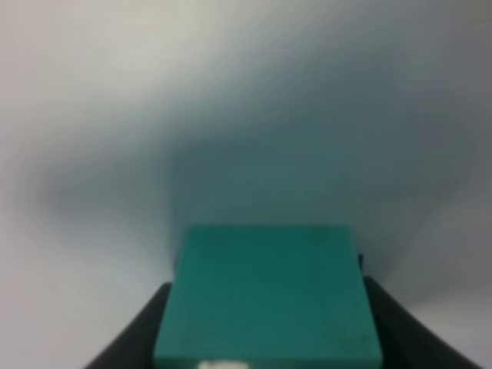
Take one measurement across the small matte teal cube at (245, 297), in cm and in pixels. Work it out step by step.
Real size ≈ 4.2 cm
Edges: (168, 297), (367, 297)
Size in the image = 367 - 168 = 199 px
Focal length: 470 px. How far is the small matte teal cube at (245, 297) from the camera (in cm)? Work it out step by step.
Distance from the camera = focal length * real size / size in the image = 470 * 4.2 / 199 = 9.9 cm
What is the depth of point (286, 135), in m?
0.105
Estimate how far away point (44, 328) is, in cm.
13.6
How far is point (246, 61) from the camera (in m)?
0.098
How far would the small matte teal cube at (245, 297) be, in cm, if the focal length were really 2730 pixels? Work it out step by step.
Distance from the camera = focal length * real size / size in the image = 2730 * 4.2 / 199 = 57.6 cm
